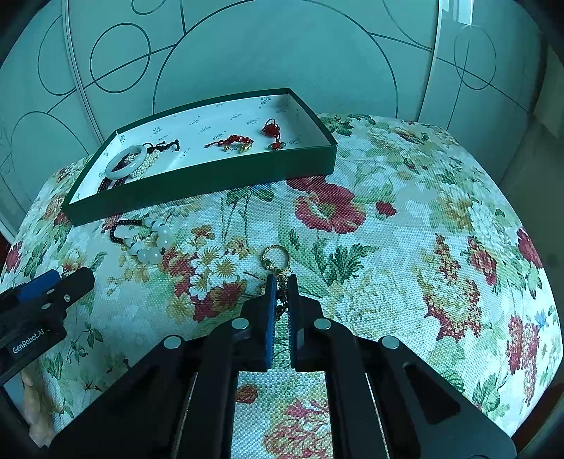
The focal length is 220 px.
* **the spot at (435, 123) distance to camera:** 37.6 centimetres
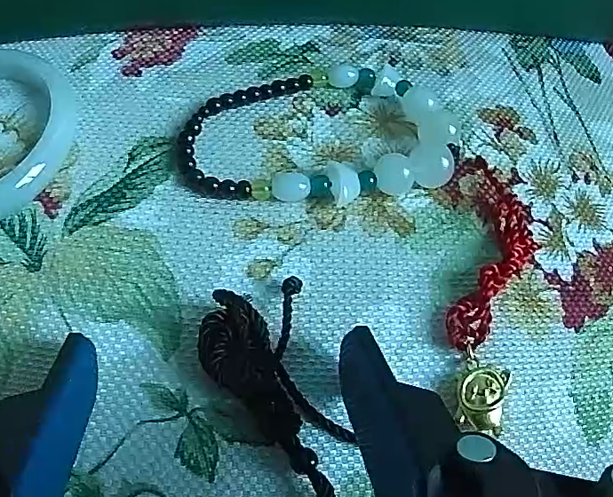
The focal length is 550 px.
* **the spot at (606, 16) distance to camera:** 20.0 centimetres
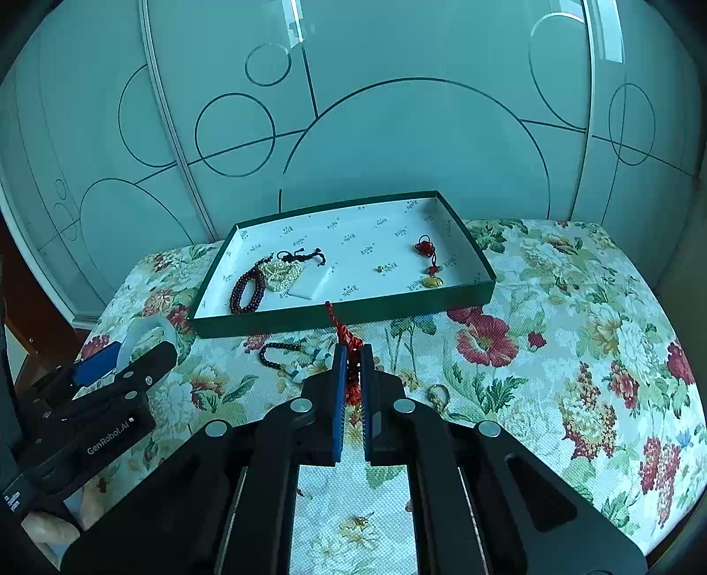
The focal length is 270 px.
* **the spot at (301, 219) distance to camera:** 41.5 centimetres
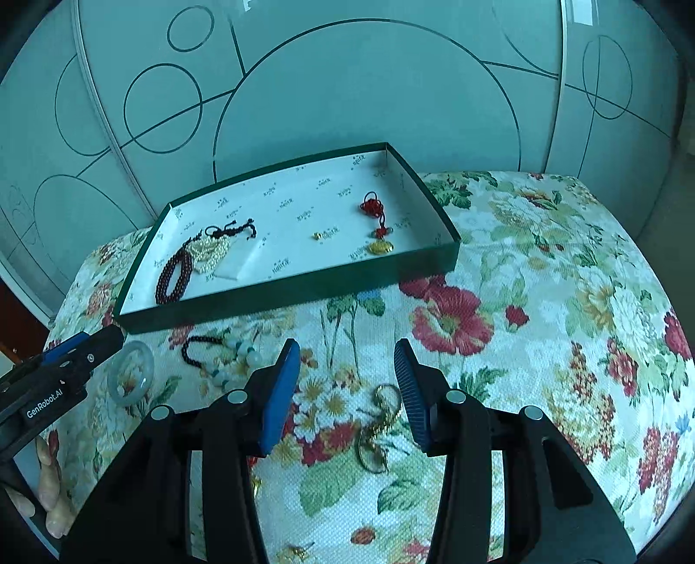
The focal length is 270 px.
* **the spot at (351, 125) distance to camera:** 31.7 centimetres
